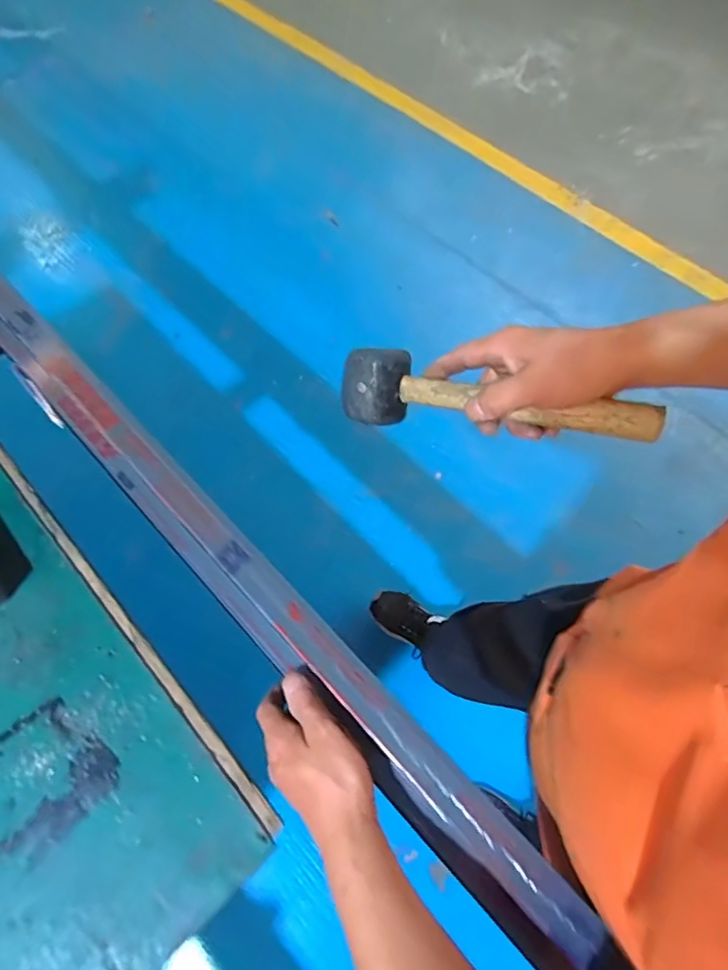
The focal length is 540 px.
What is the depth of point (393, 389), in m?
0.412
